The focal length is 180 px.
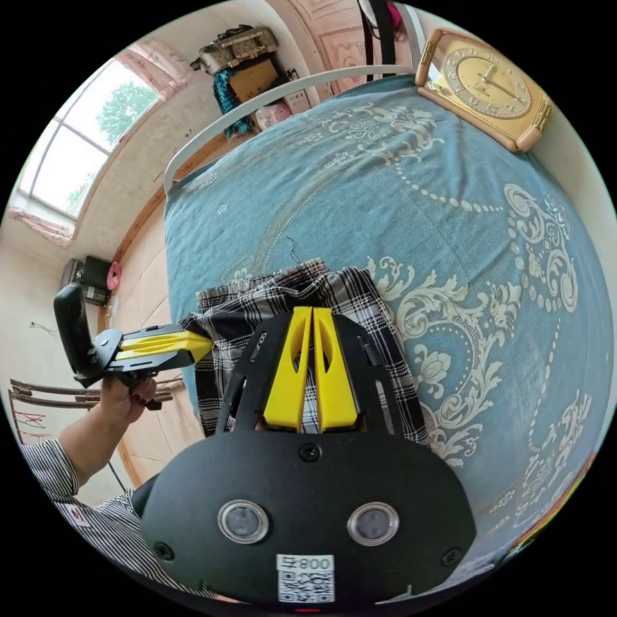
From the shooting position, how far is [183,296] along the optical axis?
230mm

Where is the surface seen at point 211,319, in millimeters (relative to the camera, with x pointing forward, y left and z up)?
(163, 98, -5)

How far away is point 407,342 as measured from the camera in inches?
5.60

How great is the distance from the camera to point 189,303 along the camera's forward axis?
224mm

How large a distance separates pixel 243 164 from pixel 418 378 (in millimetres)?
409

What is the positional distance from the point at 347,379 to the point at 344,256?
0.13 metres

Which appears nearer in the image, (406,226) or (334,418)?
(334,418)

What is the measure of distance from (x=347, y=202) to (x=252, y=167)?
0.645 ft

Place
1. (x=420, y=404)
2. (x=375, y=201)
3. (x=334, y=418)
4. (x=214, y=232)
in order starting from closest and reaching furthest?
(x=334, y=418)
(x=420, y=404)
(x=375, y=201)
(x=214, y=232)

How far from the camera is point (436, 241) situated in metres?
0.15

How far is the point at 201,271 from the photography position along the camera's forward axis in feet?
0.74

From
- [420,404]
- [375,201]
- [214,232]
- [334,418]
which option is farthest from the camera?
[214,232]

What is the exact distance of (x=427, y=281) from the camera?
0.14 metres

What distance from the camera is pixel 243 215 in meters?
0.22

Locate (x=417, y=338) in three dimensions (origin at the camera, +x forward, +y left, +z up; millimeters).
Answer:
(141, -93, -21)

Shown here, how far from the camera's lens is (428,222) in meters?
0.15

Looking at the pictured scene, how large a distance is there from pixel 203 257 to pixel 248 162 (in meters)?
0.20

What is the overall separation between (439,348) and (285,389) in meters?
0.14

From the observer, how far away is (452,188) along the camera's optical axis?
0.473ft

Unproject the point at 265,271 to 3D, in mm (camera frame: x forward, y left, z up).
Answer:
(194, 51, 47)

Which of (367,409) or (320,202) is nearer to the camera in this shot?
(367,409)

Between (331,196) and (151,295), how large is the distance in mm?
1557
